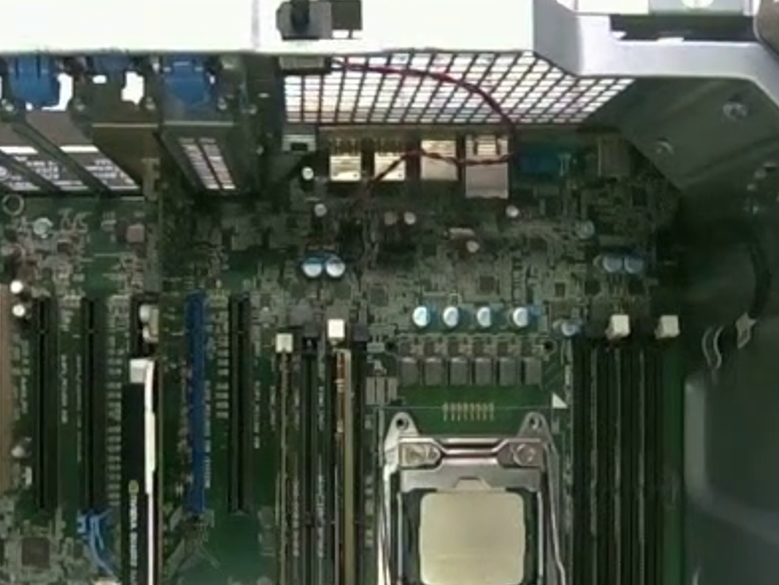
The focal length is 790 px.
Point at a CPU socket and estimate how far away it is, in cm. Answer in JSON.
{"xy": [472, 558], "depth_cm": 32.2}
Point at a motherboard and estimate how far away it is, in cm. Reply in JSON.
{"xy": [385, 399], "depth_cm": 33.0}
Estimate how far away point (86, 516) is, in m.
0.317
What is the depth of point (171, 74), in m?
0.208
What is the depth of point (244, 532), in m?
0.330
